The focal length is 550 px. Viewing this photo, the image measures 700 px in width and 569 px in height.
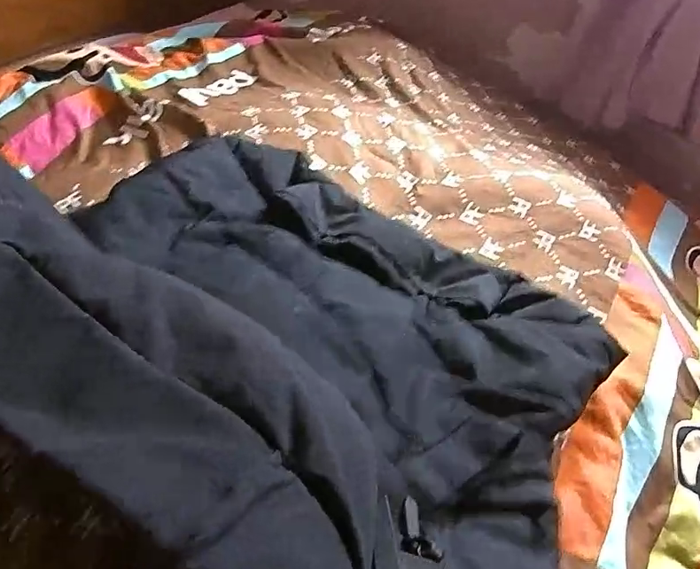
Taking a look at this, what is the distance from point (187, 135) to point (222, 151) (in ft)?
0.53

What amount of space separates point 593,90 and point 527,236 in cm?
65.5

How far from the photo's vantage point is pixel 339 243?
1.583ft

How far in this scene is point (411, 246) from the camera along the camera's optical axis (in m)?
0.50

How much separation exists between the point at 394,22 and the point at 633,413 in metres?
1.23

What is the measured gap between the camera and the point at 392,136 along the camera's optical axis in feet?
2.72

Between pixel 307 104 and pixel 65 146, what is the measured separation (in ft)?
1.27

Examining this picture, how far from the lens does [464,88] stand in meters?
1.17

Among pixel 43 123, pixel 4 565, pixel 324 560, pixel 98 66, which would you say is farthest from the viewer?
pixel 98 66

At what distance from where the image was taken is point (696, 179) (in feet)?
3.71

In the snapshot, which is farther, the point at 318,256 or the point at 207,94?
the point at 207,94

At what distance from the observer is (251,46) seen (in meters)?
1.07

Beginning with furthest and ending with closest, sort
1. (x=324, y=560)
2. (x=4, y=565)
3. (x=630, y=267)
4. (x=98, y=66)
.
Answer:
(x=98, y=66)
(x=630, y=267)
(x=4, y=565)
(x=324, y=560)

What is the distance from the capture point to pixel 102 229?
46.4cm

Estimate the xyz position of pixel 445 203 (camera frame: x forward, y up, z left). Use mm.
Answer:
(745, 115, -131)

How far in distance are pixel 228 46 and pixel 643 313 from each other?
0.92 metres

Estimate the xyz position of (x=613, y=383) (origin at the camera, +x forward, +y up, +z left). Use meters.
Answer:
(0.523, -0.097, -0.280)

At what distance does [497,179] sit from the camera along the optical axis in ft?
2.56

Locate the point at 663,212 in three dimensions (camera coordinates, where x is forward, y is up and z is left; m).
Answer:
(1.012, 0.175, -0.658)

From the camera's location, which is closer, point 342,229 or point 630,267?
point 342,229

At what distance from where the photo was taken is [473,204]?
0.75 m

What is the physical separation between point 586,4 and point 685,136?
38.7 centimetres

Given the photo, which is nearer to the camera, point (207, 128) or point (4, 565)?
point (4, 565)
